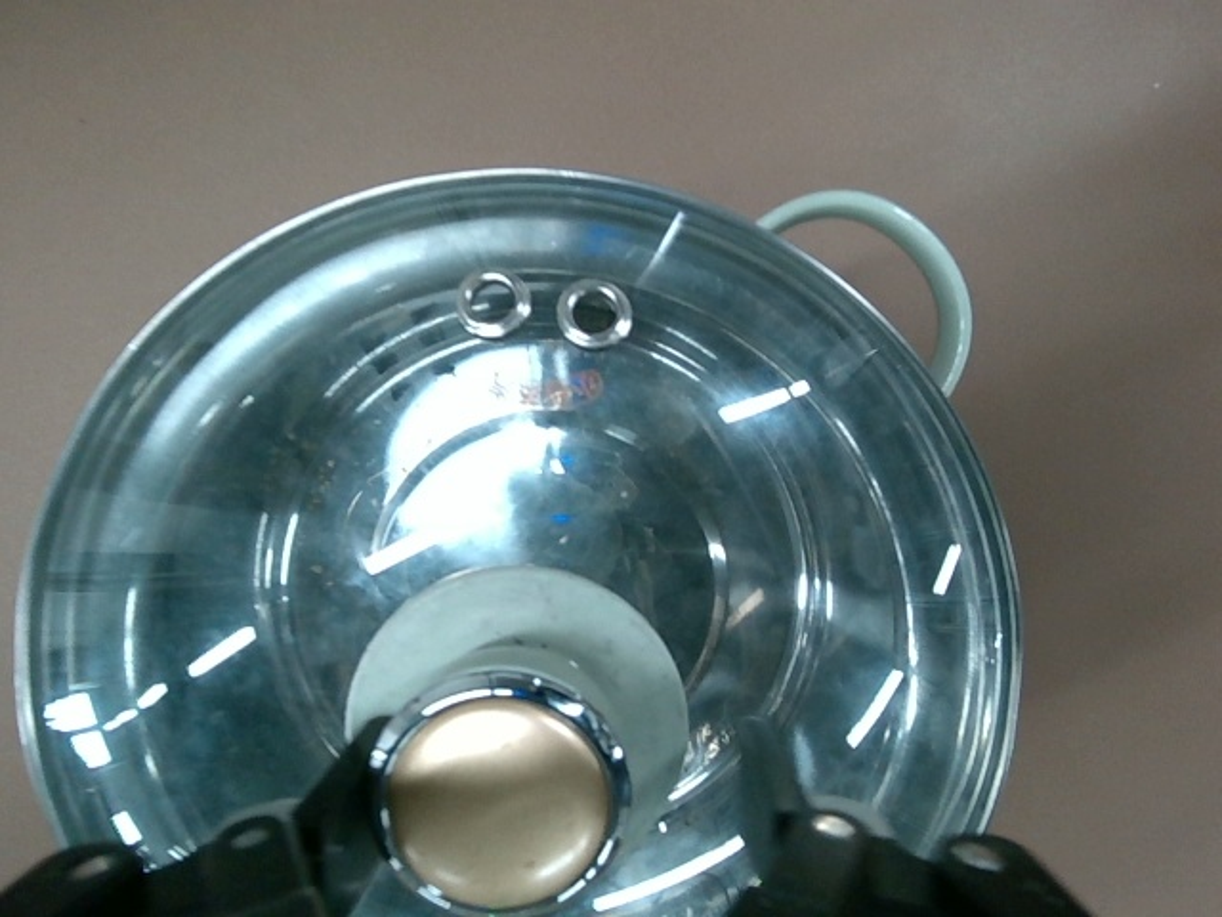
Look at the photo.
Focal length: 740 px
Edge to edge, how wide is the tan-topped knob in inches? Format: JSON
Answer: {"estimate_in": 1.5}
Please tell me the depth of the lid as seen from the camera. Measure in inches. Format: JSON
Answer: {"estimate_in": 7.7}
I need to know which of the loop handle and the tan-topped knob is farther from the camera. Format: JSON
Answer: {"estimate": "loop handle"}
